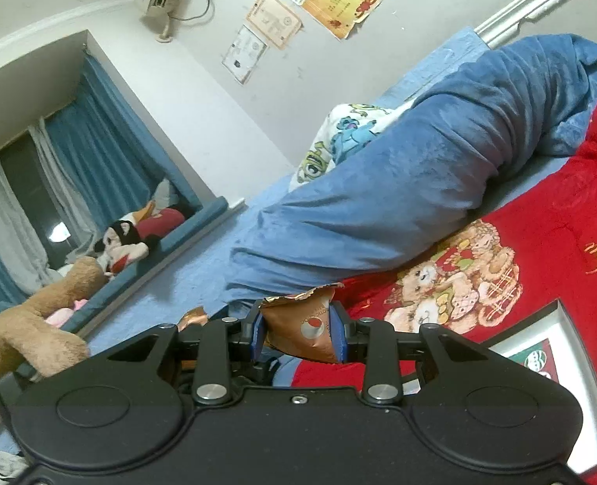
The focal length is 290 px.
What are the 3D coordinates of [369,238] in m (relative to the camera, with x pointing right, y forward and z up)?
(0.157, 0.635, 0.009)

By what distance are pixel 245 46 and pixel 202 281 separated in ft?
3.72

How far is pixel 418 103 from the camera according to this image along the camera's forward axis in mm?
556

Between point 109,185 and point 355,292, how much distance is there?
1.56 m

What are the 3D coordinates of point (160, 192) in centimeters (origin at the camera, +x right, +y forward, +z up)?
(-69.9, 135.3, 25.3)

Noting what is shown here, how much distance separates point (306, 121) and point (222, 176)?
0.47m

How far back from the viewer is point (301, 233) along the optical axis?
70.1 centimetres

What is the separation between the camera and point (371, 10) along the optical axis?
80.7cm

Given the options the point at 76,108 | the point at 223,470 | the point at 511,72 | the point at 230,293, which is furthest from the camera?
the point at 76,108

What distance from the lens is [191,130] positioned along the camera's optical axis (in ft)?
4.12

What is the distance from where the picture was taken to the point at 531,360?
23.9 centimetres

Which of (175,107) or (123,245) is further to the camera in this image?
(175,107)

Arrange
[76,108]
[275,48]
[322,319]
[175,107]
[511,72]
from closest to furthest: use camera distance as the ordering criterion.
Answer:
[322,319] → [511,72] → [275,48] → [175,107] → [76,108]

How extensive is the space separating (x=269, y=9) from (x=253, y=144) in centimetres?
69.7

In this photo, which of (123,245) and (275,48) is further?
(275,48)

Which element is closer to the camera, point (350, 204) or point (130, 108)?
point (350, 204)

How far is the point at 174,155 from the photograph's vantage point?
4.037ft

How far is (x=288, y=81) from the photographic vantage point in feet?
3.98

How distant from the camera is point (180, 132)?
1222mm

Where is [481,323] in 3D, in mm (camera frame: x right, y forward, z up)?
(271, 359, -122)

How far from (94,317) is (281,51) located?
1.32 metres

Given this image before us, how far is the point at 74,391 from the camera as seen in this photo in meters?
0.04

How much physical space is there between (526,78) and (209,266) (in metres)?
1.17
